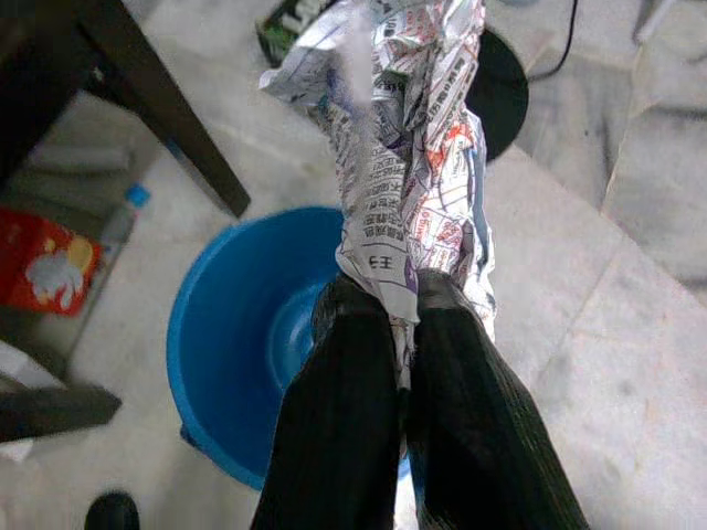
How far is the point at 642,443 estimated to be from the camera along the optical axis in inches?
23.63

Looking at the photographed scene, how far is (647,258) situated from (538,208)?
0.18m

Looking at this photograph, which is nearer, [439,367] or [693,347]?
[439,367]

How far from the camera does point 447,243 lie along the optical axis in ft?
0.35

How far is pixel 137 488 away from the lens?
596 mm

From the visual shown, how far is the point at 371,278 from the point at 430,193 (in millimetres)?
38

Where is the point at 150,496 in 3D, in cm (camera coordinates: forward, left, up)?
(59.4, 27.2, -31.6)

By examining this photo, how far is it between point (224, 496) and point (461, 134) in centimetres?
62.6

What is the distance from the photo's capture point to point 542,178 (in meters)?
0.69

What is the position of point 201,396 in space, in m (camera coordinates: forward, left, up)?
(0.388, 0.133, -0.119)

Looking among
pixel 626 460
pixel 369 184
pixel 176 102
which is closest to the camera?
pixel 369 184

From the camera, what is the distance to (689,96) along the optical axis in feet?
2.33

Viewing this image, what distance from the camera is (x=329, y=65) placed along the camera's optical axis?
4.86 inches

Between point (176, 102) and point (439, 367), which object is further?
point (176, 102)

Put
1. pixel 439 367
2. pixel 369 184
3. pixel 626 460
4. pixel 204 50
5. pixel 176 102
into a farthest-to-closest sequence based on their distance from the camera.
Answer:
1. pixel 204 50
2. pixel 626 460
3. pixel 176 102
4. pixel 369 184
5. pixel 439 367

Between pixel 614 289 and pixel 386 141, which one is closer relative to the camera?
pixel 386 141

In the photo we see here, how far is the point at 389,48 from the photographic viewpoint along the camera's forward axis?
11.4cm

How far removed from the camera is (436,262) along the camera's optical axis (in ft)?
0.34

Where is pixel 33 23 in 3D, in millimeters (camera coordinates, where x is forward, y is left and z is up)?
(260, 188, 141)

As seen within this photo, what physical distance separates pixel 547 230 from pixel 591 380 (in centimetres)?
22.4

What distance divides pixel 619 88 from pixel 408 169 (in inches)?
30.85

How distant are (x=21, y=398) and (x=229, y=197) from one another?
331 mm

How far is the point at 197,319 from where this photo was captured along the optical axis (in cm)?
40.7
